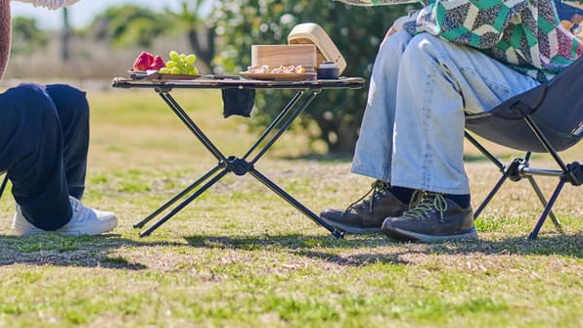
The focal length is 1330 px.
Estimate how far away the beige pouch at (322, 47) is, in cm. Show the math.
Edges: (291, 29), (347, 65)
Physical size ≈ 25.6 cm
Size in pixels = √((347 - 291)² + (65 - 29)²) = 67 px
Depth = focal length × physical size / size in pixels = 1330 × 25.6 / 67 = 508.2 cm
